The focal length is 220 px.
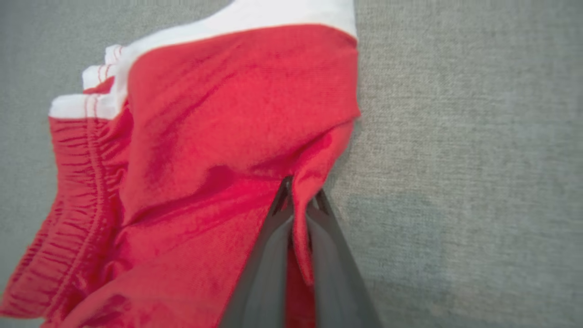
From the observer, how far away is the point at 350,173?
0.099 m

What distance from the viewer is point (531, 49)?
88 millimetres

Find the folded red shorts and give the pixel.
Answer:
(205, 114)

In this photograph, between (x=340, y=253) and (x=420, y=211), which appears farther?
(x=420, y=211)

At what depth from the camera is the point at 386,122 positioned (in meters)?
0.098

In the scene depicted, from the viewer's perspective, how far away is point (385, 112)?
3.88 inches

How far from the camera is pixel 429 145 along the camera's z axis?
0.092 meters

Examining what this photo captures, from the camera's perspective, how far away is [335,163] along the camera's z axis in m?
0.101

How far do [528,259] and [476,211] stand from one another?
2.5 cm

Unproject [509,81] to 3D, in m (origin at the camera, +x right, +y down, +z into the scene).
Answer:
(0.090, -0.034, 0.088)

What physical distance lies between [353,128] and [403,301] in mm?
74

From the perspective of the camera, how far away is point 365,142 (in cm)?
9.9

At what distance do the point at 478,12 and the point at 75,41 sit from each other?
0.273 metres

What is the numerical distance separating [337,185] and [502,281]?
0.071 meters

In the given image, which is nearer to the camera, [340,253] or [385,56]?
[340,253]

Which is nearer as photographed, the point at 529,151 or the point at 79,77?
the point at 529,151

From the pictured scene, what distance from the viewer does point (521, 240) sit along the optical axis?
8.0 centimetres

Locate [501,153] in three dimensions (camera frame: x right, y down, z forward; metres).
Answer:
(0.083, -0.004, 0.086)
